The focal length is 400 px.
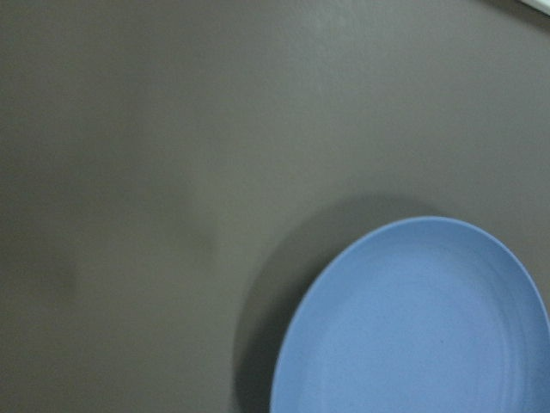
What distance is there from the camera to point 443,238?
27.1 cm

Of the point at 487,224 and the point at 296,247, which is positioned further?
the point at 487,224

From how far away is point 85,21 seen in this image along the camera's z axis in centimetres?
21.5

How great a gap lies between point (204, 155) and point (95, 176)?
6.0 centimetres

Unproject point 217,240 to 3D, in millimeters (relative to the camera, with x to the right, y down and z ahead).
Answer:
(-34, 19, 235)

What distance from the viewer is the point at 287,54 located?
0.253 metres

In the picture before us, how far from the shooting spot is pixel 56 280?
8.17 inches

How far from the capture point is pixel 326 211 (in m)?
0.258

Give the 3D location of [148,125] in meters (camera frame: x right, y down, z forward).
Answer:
(-0.072, -0.047, 0.225)

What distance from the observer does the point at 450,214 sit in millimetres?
292

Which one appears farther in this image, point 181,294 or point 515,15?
point 515,15

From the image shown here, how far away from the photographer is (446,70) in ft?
0.965

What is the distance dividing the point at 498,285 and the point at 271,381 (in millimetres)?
177

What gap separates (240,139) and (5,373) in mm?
173

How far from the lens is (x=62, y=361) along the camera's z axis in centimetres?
20.6

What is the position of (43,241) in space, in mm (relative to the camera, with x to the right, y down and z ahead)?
(-120, 17, 206)

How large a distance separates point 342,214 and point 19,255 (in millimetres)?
185

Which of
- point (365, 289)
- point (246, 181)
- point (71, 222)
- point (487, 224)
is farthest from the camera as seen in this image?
point (487, 224)

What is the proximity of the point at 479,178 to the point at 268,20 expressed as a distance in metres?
0.192

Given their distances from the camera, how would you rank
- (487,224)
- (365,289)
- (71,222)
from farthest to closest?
(487,224)
(365,289)
(71,222)

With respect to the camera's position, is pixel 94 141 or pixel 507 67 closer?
pixel 94 141

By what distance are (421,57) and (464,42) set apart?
0.143 feet

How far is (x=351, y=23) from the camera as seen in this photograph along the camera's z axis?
0.269m
